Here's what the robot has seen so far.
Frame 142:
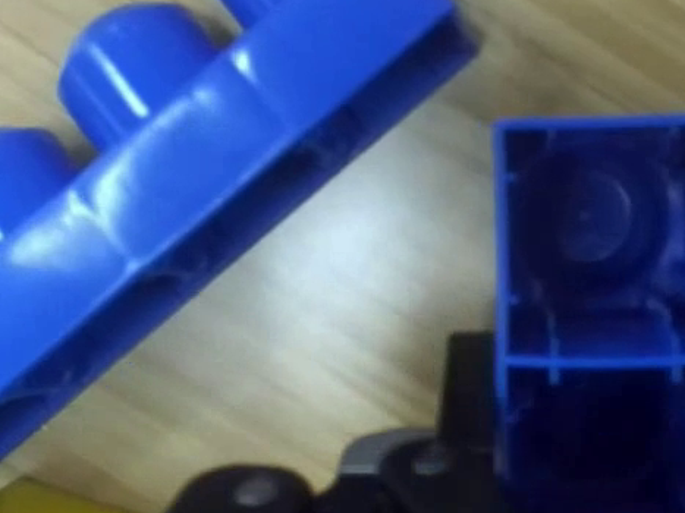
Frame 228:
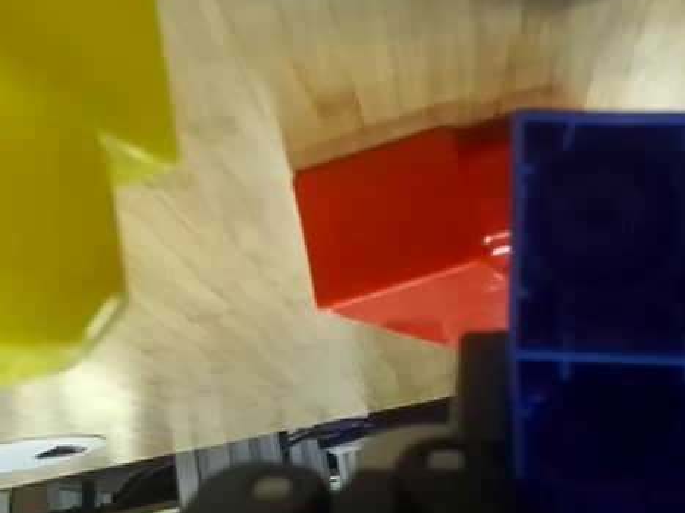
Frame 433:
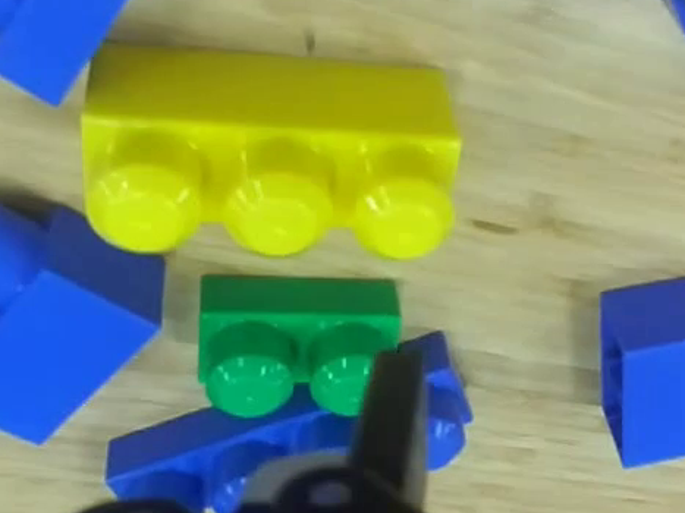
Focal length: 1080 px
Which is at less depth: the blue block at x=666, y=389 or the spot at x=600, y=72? the spot at x=600, y=72
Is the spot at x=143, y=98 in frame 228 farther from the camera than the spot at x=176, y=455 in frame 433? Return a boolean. false
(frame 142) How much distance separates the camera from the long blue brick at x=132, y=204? 17.8 cm
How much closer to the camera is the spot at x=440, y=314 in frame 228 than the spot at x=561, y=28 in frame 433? 5.3 cm
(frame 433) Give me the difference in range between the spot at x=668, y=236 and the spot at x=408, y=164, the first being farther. 8.4 cm
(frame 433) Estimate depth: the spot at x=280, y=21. 30.3 cm
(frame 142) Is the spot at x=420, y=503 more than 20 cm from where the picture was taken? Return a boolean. false
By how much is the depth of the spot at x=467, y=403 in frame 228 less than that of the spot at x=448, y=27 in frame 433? 16.9 cm
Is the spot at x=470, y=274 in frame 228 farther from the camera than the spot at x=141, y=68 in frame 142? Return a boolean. true
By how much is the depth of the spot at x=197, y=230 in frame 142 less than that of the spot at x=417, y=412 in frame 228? 56.3 cm
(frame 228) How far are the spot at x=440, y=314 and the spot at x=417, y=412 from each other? 49.8 cm
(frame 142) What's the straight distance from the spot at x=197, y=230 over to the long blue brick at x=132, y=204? 1.1 cm
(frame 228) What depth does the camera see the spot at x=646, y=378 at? 13.3 cm
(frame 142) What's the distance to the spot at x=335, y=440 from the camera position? 20.6 cm
